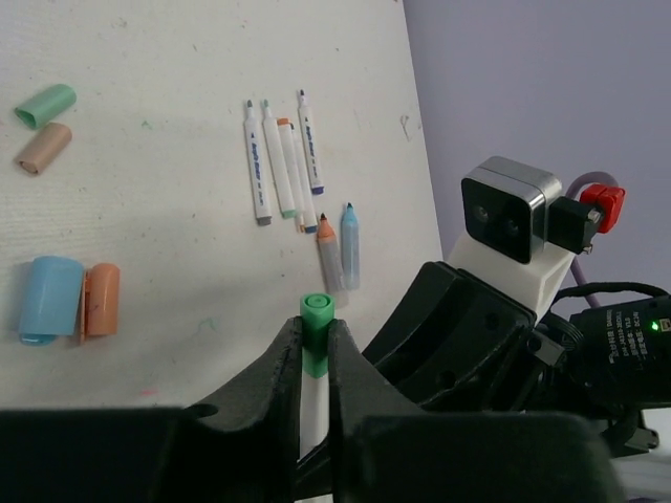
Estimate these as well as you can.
Pixel [158, 55] lies at roughly 0.293 m from the camera.
The estimated depth of pixel [176, 326] from the camera is 0.282 m.
The green cap at [317, 306] sits 0.138 m from the camera.
Along the camera's viewing axis, pixel [488, 60] is 0.733 m out.
